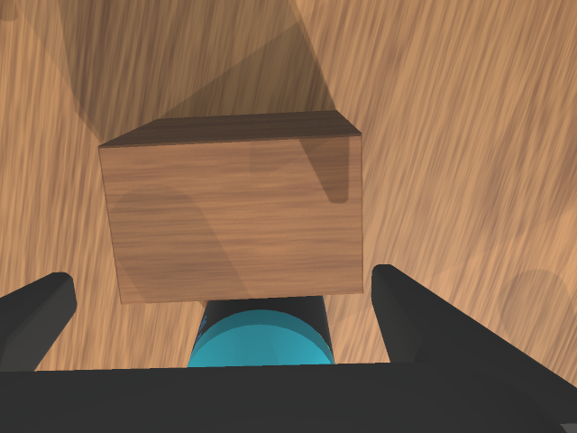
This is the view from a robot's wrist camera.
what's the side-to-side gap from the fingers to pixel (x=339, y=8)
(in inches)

1.5 in right

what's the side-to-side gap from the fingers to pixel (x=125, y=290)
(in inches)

1.3 in left

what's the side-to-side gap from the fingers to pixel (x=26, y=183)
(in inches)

3.9 in left

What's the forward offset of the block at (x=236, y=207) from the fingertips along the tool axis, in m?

about 0.027 m

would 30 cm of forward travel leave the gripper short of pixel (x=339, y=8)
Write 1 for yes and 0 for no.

0

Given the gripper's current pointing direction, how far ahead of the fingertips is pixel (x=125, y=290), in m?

about 0.026 m

